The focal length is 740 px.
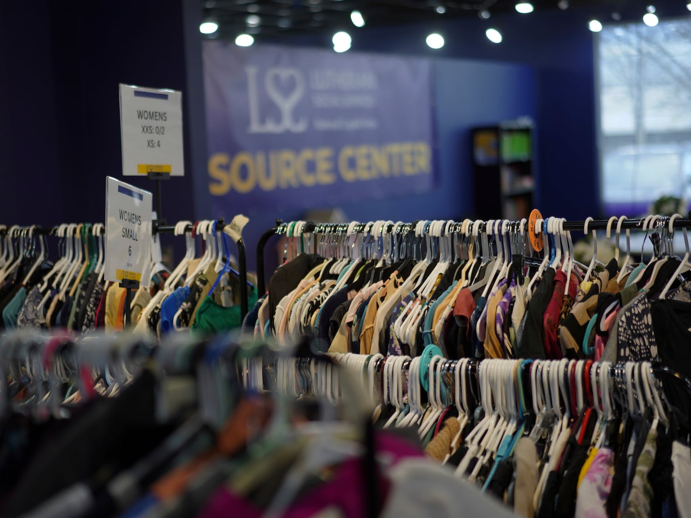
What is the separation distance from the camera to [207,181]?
15.3ft

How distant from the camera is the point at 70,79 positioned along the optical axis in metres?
4.73

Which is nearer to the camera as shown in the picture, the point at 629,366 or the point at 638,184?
the point at 629,366

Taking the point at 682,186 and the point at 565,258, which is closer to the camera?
the point at 565,258

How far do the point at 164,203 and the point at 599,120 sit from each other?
26.1 feet

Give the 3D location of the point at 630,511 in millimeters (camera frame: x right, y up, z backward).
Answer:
(533, -472, -1371)

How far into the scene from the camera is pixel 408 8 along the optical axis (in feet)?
34.5

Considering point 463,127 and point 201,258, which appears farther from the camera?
point 463,127

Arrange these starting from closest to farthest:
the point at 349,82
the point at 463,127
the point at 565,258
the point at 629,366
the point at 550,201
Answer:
1. the point at 629,366
2. the point at 565,258
3. the point at 349,82
4. the point at 463,127
5. the point at 550,201

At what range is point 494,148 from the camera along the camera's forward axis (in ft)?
31.6

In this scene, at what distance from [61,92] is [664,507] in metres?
4.36

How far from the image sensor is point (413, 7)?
10.4 meters

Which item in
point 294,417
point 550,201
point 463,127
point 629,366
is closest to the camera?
point 294,417

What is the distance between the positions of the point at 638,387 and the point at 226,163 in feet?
15.8

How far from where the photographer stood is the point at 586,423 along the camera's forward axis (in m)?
1.64

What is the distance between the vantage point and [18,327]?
2.82m

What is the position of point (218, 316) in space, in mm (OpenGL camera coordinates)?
(-443, -203, -2579)

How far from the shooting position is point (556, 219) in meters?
2.17

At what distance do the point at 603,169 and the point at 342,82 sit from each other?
517cm

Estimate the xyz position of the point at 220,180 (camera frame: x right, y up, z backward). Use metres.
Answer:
(-1.00, 0.63, -5.90)

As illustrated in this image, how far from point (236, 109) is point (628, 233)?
4374 mm

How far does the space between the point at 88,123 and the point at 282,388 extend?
11.4 ft

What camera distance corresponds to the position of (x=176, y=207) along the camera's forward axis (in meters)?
4.64
